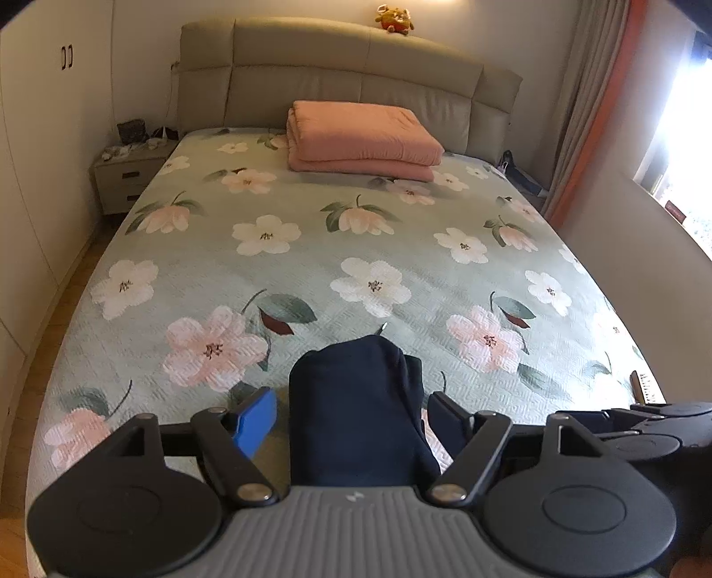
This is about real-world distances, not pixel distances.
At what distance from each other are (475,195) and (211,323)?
1201mm

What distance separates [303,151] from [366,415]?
1.025 metres

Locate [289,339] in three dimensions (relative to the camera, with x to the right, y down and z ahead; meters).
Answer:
(-0.130, 0.046, 0.649)

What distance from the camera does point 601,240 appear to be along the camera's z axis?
5.049 ft

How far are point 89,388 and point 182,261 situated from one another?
39.4 cm

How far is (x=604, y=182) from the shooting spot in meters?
1.417

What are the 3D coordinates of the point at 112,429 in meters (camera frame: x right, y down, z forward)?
(-0.419, 0.196, 0.437)

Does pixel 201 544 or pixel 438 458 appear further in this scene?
pixel 438 458

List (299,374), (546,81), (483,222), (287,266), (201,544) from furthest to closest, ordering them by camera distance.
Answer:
(546,81) > (483,222) > (287,266) > (299,374) > (201,544)

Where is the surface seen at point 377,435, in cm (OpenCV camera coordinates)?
(3.3, 17.5, 46.4)

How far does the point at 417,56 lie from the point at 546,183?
1.179 m

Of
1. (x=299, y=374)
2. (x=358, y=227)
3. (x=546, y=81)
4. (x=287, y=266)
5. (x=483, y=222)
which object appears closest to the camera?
(x=299, y=374)

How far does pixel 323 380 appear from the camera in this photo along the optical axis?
0.499 metres

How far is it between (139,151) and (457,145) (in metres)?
1.768

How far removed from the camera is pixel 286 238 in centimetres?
88.0

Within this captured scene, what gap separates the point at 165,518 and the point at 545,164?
2.394 m

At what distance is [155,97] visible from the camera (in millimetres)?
1314

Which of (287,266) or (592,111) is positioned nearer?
(287,266)

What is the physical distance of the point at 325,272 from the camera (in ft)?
2.658

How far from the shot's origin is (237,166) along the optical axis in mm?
1134

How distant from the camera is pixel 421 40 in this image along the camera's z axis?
1.246 meters

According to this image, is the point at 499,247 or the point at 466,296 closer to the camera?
the point at 466,296

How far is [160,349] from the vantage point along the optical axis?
0.570 m
